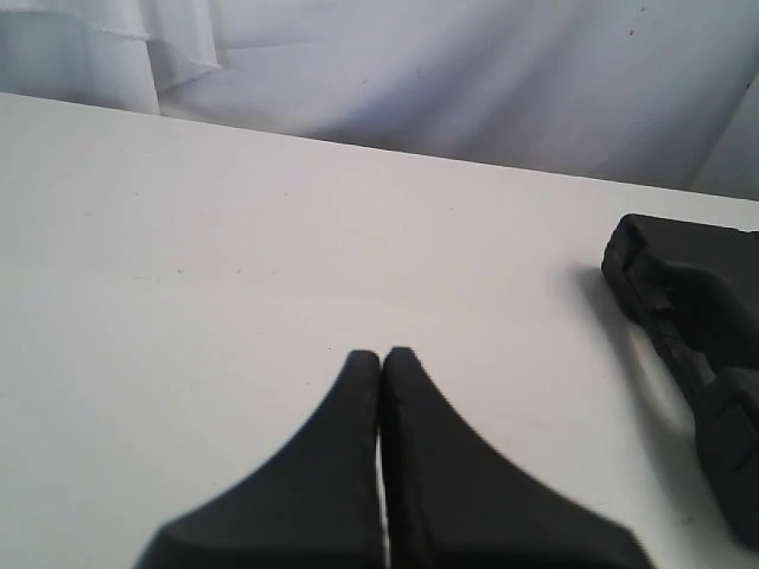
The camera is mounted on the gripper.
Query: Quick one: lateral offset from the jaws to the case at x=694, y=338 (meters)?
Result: Right by 0.220 metres
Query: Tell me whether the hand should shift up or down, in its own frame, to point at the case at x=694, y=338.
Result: Down
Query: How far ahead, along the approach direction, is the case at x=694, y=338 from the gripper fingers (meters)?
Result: Approx. 0.266 metres
